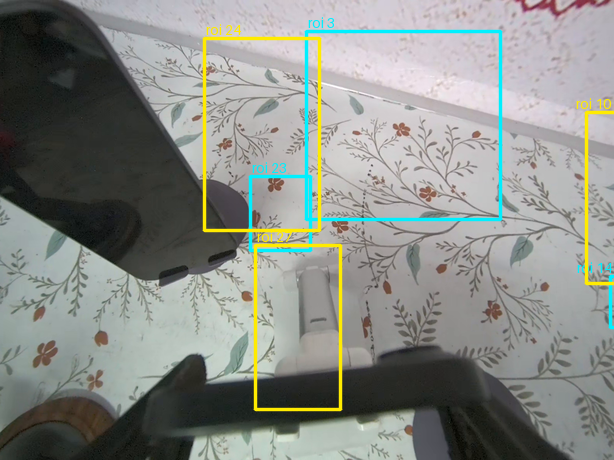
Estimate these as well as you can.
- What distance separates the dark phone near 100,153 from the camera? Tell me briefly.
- Around 4.3 in.
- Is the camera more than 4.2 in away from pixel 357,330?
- Yes.
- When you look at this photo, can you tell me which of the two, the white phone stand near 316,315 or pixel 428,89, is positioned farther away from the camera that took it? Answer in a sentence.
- Pixel 428,89 sits farther back.
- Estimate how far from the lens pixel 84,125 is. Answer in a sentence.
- Its depth is about 3.9 in.
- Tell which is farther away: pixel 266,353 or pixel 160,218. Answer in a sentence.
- It's pixel 266,353.
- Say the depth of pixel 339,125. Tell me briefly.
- About 10.8 in from the camera.
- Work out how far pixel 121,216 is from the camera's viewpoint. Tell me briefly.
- Depth: 5.5 in.
